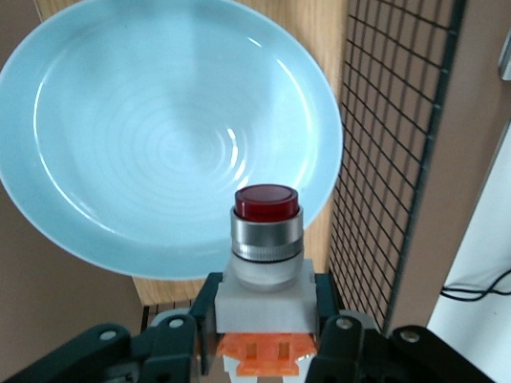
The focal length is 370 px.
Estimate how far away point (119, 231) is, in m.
0.239
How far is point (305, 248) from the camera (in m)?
0.294
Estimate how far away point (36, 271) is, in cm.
45.8
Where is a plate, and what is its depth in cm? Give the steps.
Position in the image: (127, 125)
Endpoints: (16, 205), (308, 54)
Size in the image = √((308 - 16)² + (205 - 54)²) = 329 px
Physical size ≈ 17.5 cm
Distance from the camera = focal length × physical size / size in the image = 370 × 17.5 / 329 = 19.7 cm
